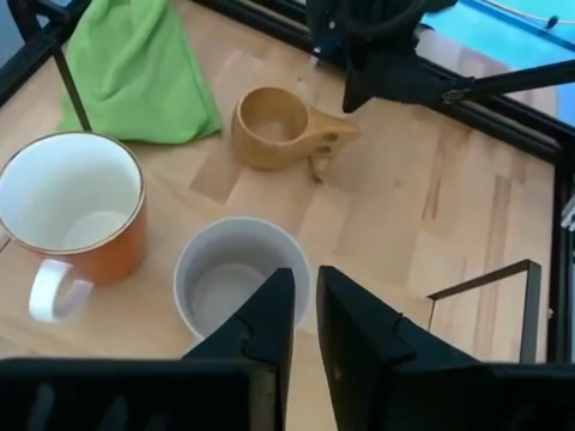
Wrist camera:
Check: pixel (437, 244) nearer than 100 centimeters to camera? Yes or no? yes
what is distance of pixel (159, 82) to the camera
Use cm. It's about 48.8 centimeters away.
Pixel (7, 193) or pixel (388, 151), which one's closer? Pixel (7, 193) is closer to the camera.
Determine whether pixel (85, 44) is positioned farther from the camera than pixel (374, 113). Yes or no? no
how far between pixel (147, 303) and pixel (85, 44)
Use cm. I get 34.6 centimeters.
depth from camera for pixel (147, 303)
Use cm. 34.5 centimeters or so.
